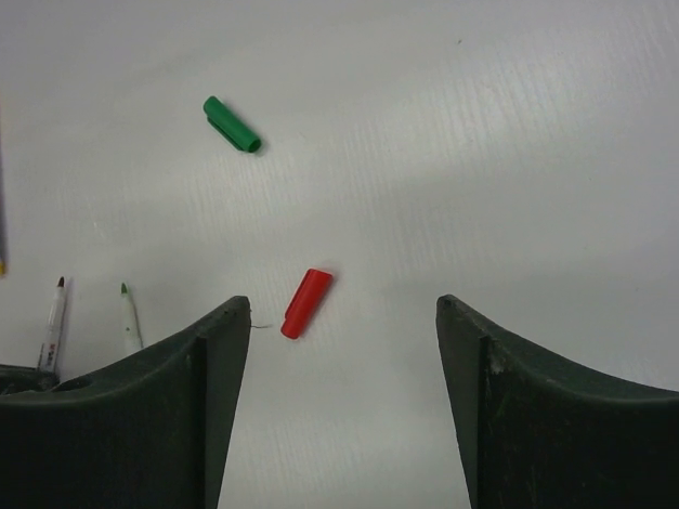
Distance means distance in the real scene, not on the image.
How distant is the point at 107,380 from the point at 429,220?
0.569 feet

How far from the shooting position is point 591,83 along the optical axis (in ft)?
0.657

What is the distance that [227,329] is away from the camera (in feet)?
0.393

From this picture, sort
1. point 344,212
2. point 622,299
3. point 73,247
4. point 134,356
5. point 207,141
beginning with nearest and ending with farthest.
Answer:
point 134,356, point 622,299, point 344,212, point 207,141, point 73,247

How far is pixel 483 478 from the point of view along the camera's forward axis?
98 mm

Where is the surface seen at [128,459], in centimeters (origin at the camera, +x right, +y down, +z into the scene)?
(-3.3, 3.2, 6.6)

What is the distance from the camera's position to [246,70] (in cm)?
25.7

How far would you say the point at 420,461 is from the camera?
214mm

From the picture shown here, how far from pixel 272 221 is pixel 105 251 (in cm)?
12.3

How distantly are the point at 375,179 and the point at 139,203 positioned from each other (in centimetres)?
15.6

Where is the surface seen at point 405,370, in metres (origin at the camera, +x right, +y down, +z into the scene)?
(0.034, 0.060, 0.219)

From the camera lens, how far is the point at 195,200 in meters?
0.263

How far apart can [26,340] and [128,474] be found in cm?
29.8

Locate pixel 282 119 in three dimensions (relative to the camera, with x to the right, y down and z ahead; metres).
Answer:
(-0.033, -0.078, 0.249)

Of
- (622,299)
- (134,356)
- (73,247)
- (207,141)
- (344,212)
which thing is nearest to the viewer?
(134,356)

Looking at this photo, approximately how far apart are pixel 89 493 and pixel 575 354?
0.200 metres

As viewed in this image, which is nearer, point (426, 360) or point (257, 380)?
point (426, 360)

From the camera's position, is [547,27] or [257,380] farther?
[257,380]

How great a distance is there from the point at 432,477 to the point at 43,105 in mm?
353

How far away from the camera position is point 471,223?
0.214m

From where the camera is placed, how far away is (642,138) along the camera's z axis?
0.193 metres

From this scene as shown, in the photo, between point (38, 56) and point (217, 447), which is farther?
point (38, 56)

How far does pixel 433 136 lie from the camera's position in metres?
0.222
